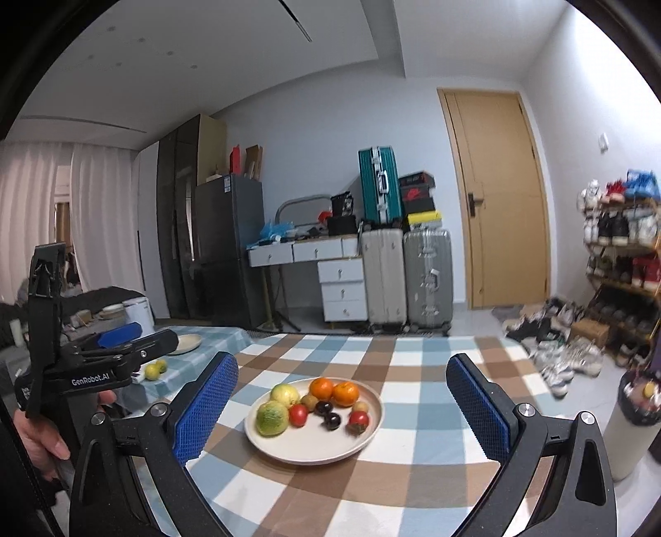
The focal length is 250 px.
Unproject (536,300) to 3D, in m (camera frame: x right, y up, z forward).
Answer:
(2.568, -0.193, 2.643)

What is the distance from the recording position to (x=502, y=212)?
2576mm

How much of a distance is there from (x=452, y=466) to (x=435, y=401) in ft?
0.525

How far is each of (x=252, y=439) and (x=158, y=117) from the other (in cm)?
427.4

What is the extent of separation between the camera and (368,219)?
2.214 meters

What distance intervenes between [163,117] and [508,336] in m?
5.026

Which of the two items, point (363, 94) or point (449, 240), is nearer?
point (449, 240)

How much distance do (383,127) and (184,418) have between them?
3338 millimetres

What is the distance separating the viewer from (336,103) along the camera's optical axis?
8.954 feet

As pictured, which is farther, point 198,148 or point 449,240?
point 198,148

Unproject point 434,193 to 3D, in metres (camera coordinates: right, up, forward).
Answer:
(1.092, 1.096, 2.718)

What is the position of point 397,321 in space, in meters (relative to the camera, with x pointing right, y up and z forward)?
(0.491, -0.322, 2.219)

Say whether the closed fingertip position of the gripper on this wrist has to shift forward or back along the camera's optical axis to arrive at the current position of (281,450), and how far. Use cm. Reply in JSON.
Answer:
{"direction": "forward", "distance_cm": 18.3}

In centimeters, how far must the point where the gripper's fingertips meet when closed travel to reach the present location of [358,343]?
61.7

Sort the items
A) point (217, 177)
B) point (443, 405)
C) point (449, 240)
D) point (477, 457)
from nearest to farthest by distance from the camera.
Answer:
point (477, 457) < point (443, 405) < point (449, 240) < point (217, 177)

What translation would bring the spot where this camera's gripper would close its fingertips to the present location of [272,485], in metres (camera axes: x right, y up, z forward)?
(-0.092, -0.224, 0.117)

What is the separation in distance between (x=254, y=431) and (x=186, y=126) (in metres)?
4.055

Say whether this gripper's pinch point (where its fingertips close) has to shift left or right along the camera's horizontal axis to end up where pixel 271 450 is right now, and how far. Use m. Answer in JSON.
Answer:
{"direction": "left", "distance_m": 0.105}

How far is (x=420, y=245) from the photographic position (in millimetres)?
2044

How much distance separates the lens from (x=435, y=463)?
0.862ft

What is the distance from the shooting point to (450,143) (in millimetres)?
2549

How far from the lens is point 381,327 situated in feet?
7.480

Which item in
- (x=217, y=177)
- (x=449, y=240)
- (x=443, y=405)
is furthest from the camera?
(x=217, y=177)

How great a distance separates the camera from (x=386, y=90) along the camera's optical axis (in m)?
2.554

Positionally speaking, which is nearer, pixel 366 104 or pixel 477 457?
pixel 477 457

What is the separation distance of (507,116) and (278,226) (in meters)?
3.401

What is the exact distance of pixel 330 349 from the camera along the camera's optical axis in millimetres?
706
